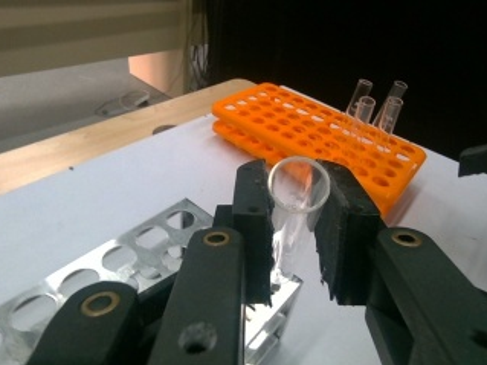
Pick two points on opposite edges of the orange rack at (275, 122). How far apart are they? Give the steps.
Real span ≈ 24.3 cm
Edges: (222, 99), (408, 184)
Span in pixels = √((408 − 222)² + (184 − 99)²) = 205 px
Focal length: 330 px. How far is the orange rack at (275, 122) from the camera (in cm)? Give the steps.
Distance from the camera = focal length × real span / span in pixels = 330 × 24.3 / 205 = 39.1 cm
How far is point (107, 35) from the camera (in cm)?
146.3
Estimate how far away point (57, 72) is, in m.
2.127
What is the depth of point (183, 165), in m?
0.387
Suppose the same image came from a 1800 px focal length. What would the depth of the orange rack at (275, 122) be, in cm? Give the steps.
Distance from the camera = focal length × real span / span in pixels = 1800 × 24.3 / 205 = 213.4 cm
